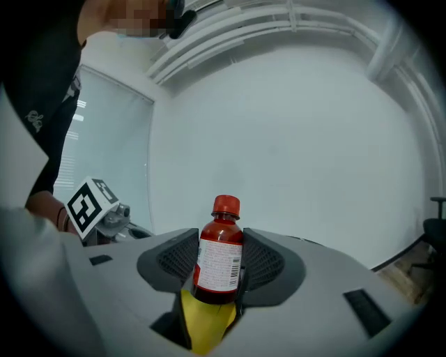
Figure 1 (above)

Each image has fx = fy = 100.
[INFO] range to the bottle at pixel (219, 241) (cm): 10
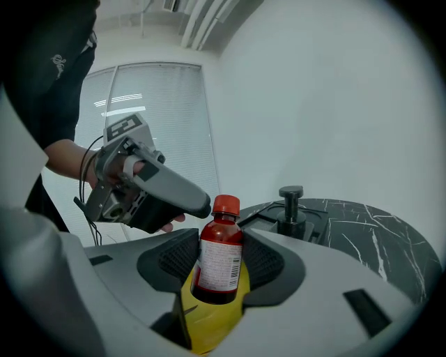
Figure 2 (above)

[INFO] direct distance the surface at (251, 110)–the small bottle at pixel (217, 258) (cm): 90
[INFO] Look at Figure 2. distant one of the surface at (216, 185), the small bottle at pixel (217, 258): surface at (216, 185)
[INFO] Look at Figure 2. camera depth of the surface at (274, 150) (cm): 66
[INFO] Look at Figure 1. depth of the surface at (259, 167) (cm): 79
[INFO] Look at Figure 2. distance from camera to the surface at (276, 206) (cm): 36
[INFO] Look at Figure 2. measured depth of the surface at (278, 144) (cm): 63
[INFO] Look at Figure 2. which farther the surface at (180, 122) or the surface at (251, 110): surface at (180, 122)
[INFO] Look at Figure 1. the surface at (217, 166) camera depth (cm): 88
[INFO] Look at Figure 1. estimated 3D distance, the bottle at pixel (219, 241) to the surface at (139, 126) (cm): 142
